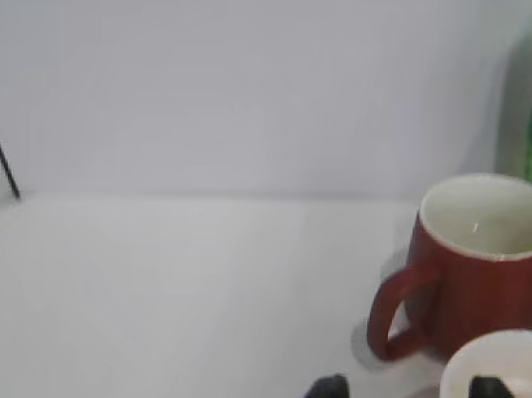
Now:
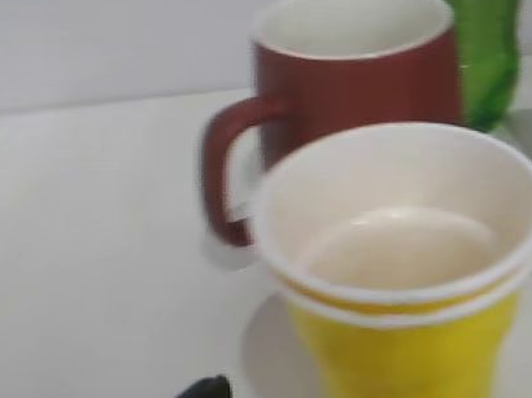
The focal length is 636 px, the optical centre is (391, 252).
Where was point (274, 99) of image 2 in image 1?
[429, 270]
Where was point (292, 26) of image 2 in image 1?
[446, 204]
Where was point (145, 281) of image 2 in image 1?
[315, 375]
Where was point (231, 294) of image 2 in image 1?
[377, 397]
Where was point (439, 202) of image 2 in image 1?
out of view
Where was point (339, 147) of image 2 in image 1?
[488, 342]
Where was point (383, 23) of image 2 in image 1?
[511, 208]
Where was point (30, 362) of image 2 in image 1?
out of view
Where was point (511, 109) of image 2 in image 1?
out of view
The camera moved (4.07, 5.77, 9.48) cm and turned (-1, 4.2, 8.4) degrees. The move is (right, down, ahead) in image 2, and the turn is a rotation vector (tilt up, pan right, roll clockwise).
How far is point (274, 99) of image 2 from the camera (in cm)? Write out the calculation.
Same point in image 1: (429, 270)
Lens distortion: small
Corrected for the turn = (429, 270) rotated by (1, -4.2, -8.4) degrees = (384, 257)
Disparity in y = 257 - 99 = 158 px
Pixels from centre = 257 - 252 = 5 px
Depth = (focal length * move down - pixels from centre * move ahead) / disparity = (636 * 5.77 - 5 * 9.48) / 158 = (3669.72 - 47.4) / 158 = 3622.32 / 158 = 22.9 cm
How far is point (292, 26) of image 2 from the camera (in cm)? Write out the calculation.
Same point in image 1: (446, 204)
Lens distortion: small
Corrected for the turn = (446, 204) rotated by (1, -4.2, -8.4) degrees = (391, 189)
Disparity in y = 189 - 26 = 163 px
Pixels from centre = 189 - 252 = -63 px
Depth = (focal length * move down - pixels from centre * move ahead) / disparity = (636 * 5.77 - (-63) * 9.48) / 163 = (3669.72 - (-597.24)) / 163 = 4266.96 / 163 = 26.2 cm
